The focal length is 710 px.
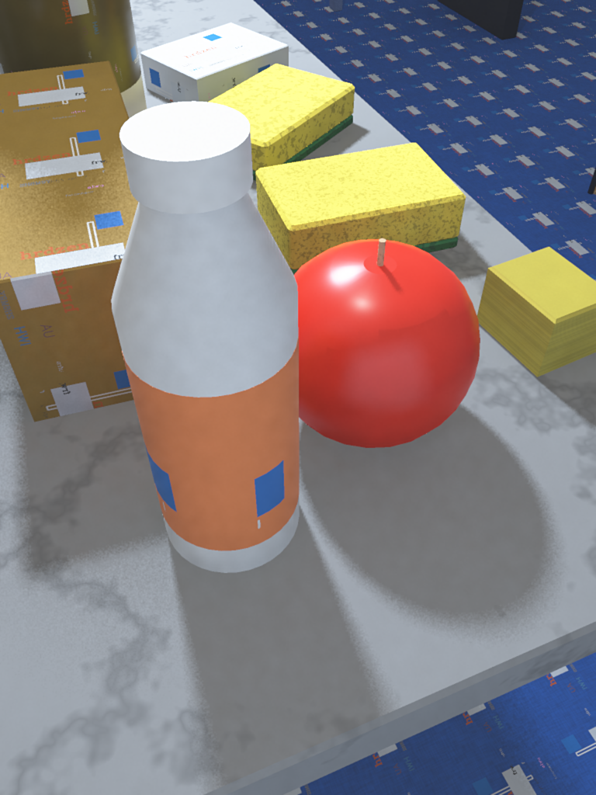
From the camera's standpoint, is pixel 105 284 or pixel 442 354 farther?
pixel 105 284

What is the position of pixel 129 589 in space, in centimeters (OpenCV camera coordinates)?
(-6.0, 6.9, 25.3)

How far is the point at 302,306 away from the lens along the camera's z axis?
10.16 inches

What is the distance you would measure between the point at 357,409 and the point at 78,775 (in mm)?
145

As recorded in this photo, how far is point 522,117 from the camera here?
2589mm

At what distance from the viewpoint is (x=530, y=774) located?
1068 millimetres

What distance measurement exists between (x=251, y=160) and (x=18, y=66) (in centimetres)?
33.1

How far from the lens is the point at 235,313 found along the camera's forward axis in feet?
0.58

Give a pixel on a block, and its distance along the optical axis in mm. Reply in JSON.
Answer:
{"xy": [540, 310], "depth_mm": 308}

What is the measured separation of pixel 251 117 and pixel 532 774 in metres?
1.04

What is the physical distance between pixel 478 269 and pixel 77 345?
0.22m

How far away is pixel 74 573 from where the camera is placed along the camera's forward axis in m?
0.26

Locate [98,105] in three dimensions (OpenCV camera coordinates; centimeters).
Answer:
(-10.0, -14.7, 35.7)

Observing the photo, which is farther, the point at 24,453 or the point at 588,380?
the point at 588,380

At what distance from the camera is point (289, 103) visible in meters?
0.47

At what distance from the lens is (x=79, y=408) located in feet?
1.02

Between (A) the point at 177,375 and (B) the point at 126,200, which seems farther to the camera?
(B) the point at 126,200

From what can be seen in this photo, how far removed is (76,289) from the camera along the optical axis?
10.57 inches
